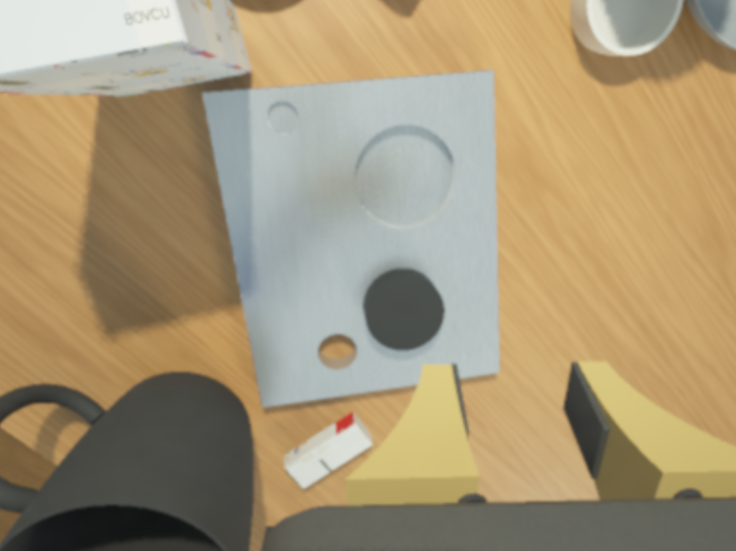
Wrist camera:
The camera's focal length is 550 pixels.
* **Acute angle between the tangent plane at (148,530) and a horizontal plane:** 84°
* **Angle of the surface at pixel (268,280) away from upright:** 90°
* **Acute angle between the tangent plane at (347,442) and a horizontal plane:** 1°
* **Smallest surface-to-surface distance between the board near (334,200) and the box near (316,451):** 2 cm
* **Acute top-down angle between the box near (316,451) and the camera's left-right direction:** 33°
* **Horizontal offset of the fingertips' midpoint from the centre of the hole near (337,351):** 8 cm
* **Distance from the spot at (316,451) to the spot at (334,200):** 15 cm
